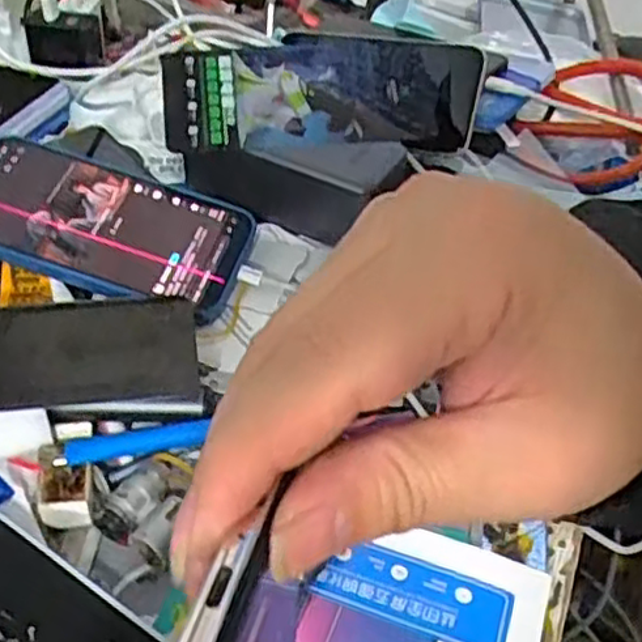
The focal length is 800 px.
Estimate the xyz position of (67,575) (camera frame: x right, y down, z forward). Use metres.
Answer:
(-0.096, 0.096, 0.299)

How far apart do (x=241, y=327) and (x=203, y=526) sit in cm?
27.7

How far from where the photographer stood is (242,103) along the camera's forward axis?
1.517 feet

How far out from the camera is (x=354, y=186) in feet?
1.437

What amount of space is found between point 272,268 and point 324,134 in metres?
0.082

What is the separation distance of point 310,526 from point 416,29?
0.543 meters

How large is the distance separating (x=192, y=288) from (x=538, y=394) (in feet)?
0.937

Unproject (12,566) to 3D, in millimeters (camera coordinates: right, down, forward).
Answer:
(-119, 94, 304)

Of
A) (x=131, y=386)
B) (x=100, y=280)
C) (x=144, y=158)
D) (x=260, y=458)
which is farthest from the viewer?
(x=144, y=158)

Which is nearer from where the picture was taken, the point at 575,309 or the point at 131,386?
the point at 575,309

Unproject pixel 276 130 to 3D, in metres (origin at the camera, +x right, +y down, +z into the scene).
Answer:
(-0.025, -0.109, 0.457)

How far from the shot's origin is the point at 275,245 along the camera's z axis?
467mm

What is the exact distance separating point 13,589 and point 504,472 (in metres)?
0.215

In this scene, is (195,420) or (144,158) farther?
(144,158)

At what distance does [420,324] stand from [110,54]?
0.631 meters

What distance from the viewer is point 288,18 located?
2.211 ft

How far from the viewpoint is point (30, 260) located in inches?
16.70

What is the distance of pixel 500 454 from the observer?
165mm

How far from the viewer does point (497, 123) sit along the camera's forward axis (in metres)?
0.557

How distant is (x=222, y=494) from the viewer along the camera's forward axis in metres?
0.149

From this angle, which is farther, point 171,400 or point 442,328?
point 171,400

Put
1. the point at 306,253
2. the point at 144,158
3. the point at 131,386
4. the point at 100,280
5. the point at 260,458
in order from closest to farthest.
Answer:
the point at 260,458
the point at 131,386
the point at 100,280
the point at 306,253
the point at 144,158

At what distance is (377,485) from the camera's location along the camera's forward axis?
16.0 centimetres
